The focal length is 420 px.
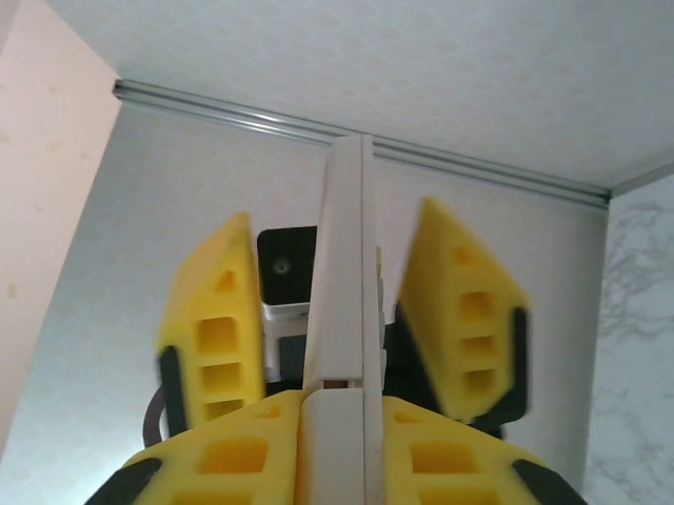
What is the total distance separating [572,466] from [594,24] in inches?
27.24

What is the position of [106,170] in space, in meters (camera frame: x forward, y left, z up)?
(0.756, 0.422, 0.156)

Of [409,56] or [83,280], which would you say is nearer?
[409,56]

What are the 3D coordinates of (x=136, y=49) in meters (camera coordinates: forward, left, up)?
(0.652, 0.318, 0.328)

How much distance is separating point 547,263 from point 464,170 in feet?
0.78

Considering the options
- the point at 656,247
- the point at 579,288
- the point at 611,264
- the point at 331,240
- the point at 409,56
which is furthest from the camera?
the point at 579,288

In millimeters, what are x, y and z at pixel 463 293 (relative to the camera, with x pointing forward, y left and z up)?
(123, -38, -11)

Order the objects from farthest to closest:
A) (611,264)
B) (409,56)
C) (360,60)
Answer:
(611,264)
(360,60)
(409,56)

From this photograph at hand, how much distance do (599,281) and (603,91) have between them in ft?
1.33

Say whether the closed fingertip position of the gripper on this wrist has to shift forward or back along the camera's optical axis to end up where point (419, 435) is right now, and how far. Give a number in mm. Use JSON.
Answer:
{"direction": "back", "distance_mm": 23}

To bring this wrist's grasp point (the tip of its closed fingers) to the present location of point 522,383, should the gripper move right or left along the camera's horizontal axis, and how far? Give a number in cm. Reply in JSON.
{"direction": "right", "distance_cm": 5.3}

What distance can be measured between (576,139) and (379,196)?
0.33 metres

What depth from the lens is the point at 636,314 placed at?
2.092 feet

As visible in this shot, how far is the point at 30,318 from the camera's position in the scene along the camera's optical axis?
102.9 cm

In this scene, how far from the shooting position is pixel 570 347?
76.4 centimetres

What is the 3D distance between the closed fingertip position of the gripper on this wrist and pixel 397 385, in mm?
66

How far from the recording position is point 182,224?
0.75 meters

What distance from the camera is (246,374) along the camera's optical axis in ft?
0.41

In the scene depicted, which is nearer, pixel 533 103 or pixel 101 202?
pixel 533 103

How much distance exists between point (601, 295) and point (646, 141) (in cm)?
26.7

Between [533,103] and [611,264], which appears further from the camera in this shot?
[611,264]

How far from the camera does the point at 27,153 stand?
98.9cm

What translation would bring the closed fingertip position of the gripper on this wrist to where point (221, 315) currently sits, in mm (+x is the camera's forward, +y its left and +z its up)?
(24, 33, 19)

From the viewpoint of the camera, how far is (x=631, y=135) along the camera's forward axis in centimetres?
59.7

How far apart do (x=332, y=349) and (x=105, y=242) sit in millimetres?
773

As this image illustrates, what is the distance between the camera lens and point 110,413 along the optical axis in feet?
2.25

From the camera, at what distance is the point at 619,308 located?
0.68m
